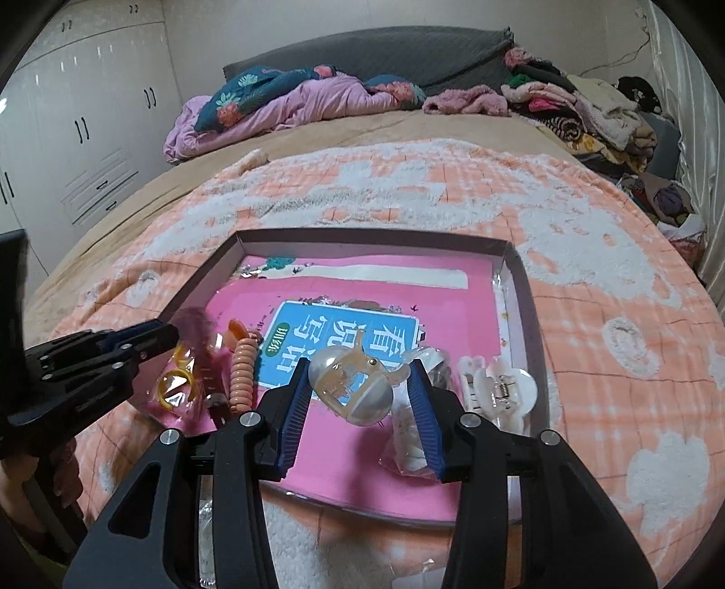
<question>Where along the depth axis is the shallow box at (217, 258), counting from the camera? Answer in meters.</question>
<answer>0.282 m.</answer>
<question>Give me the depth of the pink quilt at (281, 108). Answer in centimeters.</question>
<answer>113.6 cm.</answer>
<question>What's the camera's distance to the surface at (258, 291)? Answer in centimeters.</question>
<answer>27.4 cm.</answer>
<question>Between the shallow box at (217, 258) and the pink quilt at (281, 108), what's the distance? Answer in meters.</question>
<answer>1.277 m.</answer>
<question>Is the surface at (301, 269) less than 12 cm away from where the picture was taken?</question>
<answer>No.</answer>
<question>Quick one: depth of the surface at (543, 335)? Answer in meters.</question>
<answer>0.187 m.</answer>
